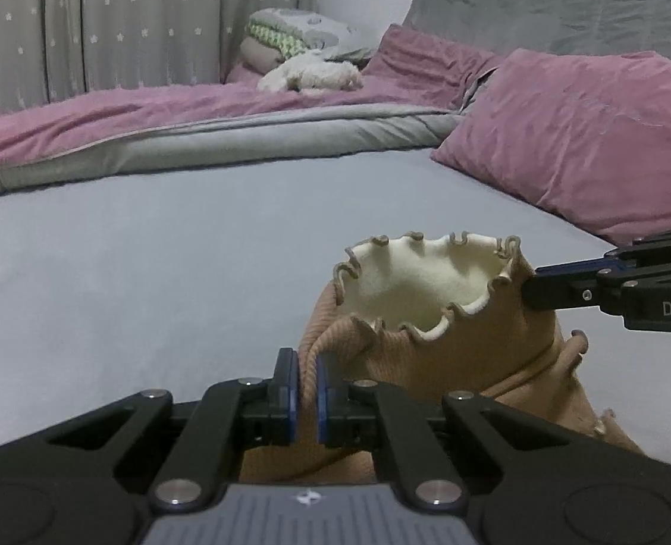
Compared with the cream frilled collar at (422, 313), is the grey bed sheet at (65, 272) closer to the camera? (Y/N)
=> N.
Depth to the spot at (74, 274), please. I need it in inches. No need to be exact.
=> 19 in.
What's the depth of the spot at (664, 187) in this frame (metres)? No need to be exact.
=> 0.54 m.
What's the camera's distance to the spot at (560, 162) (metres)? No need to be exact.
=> 0.69 m.
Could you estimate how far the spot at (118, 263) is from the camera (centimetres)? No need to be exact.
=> 51 cm.
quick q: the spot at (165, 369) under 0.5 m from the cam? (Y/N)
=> Y.
